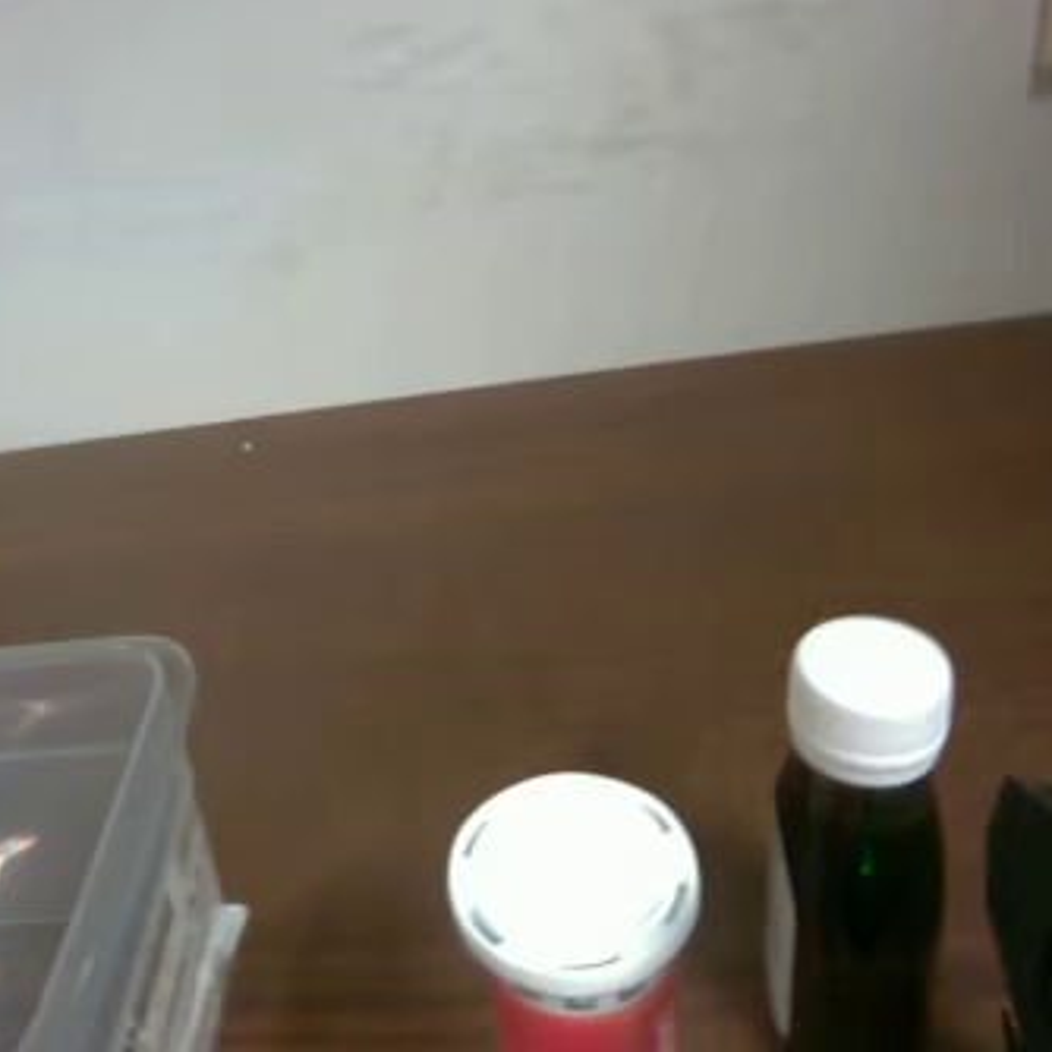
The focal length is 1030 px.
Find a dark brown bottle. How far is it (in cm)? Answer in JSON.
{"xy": [858, 861], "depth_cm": 20.6}
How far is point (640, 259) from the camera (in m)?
0.594
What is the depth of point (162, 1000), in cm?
23.2
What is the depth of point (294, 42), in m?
0.544
